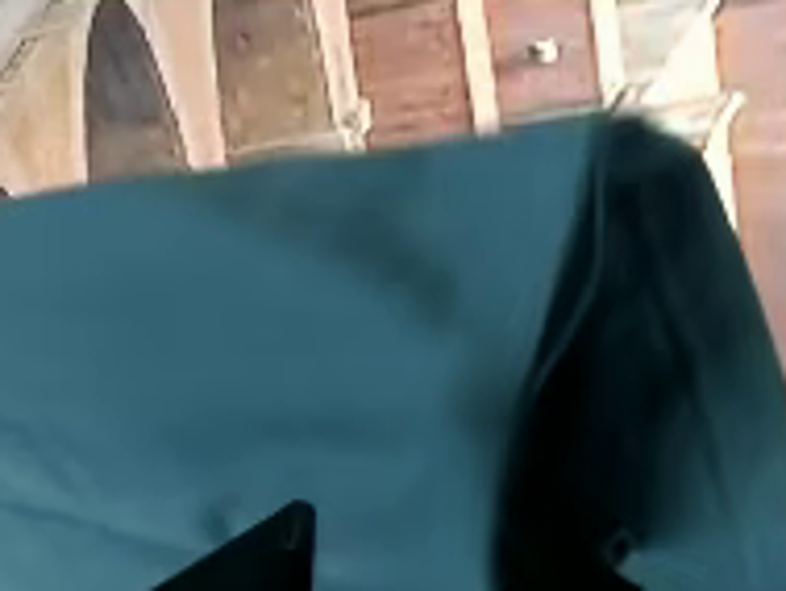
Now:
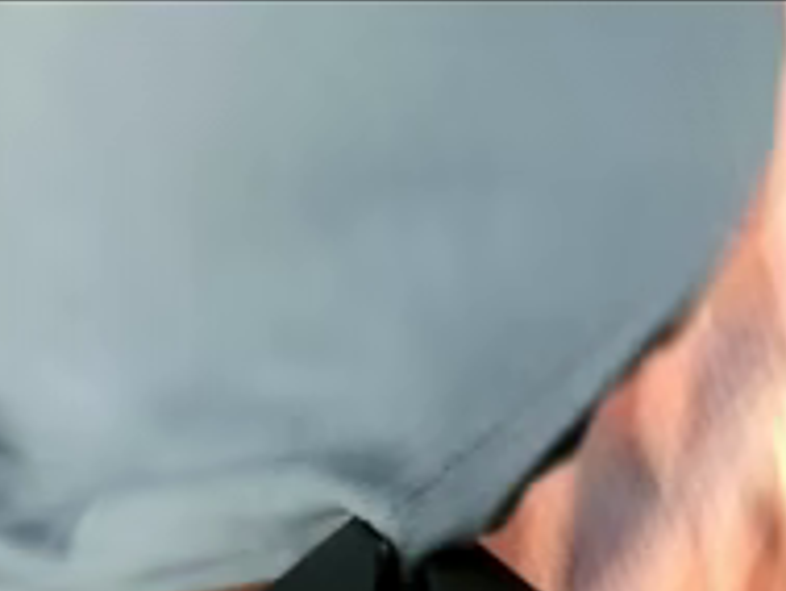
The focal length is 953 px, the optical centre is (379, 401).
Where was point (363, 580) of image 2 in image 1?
on the gripper
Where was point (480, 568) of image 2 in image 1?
on the gripper
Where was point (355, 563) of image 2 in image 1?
on the gripper
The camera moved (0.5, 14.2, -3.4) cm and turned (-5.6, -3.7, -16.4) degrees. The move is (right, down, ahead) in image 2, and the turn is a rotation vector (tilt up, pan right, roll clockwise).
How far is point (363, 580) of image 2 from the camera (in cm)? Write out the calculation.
Same point in image 1: it moves with the camera, so can't triangulate
Depth by eye ≈ 12.9 cm
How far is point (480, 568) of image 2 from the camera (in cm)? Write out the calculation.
Same point in image 1: it moves with the camera, so can't triangulate
Depth by eye ≈ 13.3 cm
